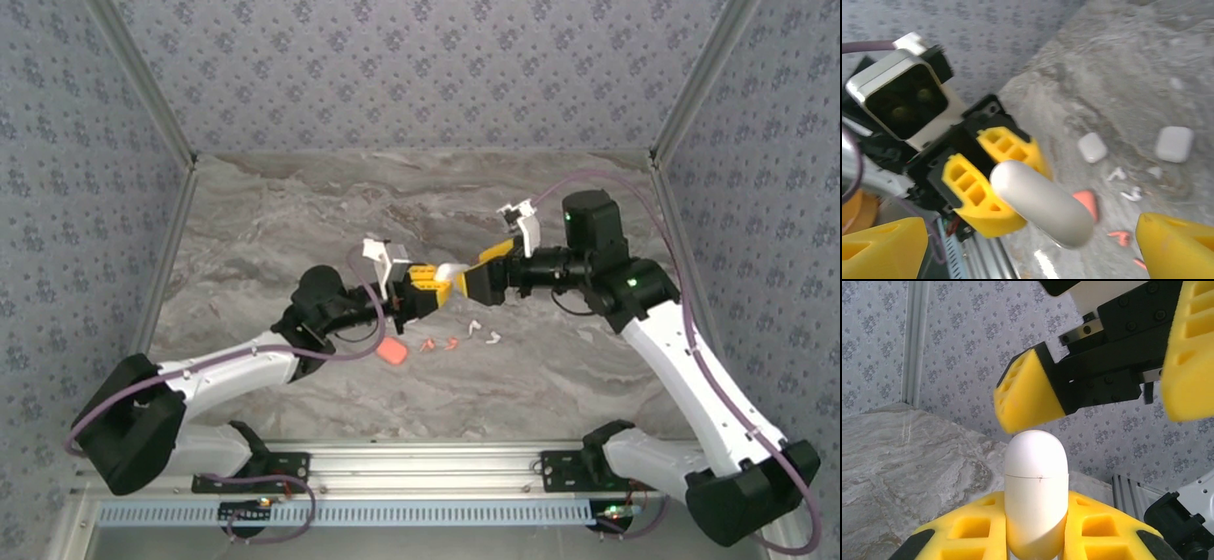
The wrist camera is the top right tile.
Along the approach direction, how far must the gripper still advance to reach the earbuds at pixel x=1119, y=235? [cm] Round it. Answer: About 17 cm
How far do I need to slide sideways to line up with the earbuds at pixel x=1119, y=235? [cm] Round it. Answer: Right 14 cm
